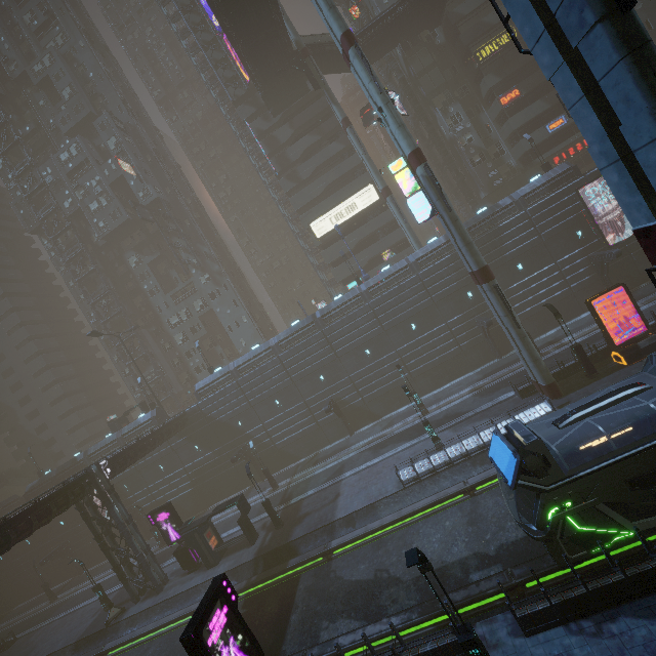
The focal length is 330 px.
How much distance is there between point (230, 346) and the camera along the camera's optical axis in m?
58.6

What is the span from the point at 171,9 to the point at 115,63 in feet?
84.9

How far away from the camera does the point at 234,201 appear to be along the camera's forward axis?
77688mm

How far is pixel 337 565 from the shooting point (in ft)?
67.1

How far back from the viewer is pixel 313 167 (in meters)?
46.6

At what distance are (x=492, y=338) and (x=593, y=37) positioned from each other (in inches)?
1191

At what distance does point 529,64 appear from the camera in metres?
40.1

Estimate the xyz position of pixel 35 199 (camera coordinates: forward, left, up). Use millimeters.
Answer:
(56281, 50213, 22073)

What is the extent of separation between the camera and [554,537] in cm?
1214

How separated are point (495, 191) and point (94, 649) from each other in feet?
205

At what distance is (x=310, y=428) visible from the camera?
38.1 metres

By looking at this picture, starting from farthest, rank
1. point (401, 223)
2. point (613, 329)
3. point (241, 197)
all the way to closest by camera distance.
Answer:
point (241, 197)
point (401, 223)
point (613, 329)

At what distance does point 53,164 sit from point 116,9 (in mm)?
53319

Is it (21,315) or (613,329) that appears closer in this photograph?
(613,329)

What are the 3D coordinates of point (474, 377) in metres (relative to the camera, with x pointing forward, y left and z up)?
(33.16, -14.76, -5.03)

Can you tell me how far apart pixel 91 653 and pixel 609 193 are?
59.3 meters

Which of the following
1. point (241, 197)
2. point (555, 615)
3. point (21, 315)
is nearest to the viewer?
point (555, 615)

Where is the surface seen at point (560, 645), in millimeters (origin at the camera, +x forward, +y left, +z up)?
(10117, -7161, -9785)

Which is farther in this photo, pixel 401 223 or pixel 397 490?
pixel 401 223

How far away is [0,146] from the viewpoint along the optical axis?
2215 inches

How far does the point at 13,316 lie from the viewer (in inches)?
2324

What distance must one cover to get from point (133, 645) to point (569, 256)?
49.5 m

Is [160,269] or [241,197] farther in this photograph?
[241,197]
